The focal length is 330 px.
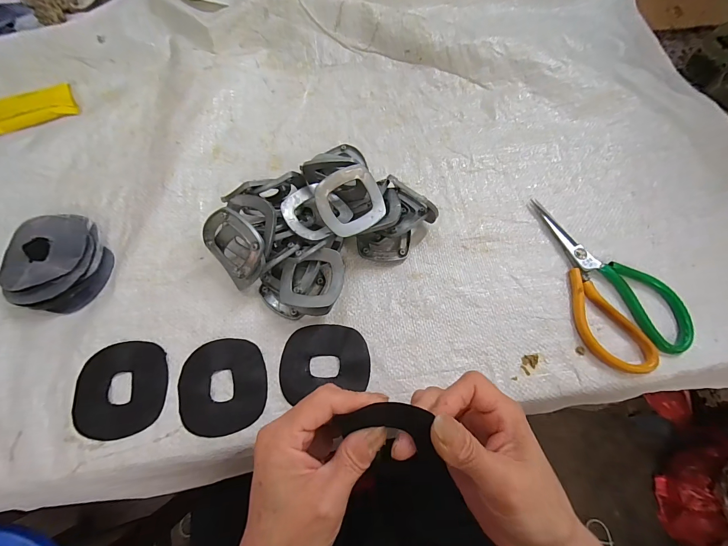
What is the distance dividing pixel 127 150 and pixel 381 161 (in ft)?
0.997

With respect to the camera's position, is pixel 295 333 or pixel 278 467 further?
pixel 295 333

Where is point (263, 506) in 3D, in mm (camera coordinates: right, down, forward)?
(-55, 129, 181)

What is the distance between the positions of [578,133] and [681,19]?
315 mm

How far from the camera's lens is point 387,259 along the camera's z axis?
340 mm

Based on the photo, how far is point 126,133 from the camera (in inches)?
15.99

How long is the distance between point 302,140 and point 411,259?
20.5cm

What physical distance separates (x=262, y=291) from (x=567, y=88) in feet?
1.496

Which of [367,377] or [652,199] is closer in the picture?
[367,377]

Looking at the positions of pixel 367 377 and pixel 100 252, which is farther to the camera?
pixel 100 252

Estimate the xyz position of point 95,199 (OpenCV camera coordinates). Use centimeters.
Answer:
(-30.5, -8.4, 37.2)

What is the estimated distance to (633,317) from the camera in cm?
32.4

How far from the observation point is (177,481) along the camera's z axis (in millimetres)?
294

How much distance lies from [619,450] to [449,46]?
1113mm

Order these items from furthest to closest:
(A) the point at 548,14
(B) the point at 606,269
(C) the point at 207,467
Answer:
(A) the point at 548,14, (B) the point at 606,269, (C) the point at 207,467

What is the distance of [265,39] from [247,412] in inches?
18.75

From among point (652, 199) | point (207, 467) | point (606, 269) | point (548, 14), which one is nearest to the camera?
point (207, 467)

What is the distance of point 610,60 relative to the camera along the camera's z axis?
45.2 centimetres

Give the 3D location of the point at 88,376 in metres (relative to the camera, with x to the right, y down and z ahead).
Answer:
(-0.249, 0.094, 0.297)

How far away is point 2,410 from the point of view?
28.6 centimetres

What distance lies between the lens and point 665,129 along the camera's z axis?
0.413m

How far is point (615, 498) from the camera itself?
88.7cm

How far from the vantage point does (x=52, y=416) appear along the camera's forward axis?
0.283 metres
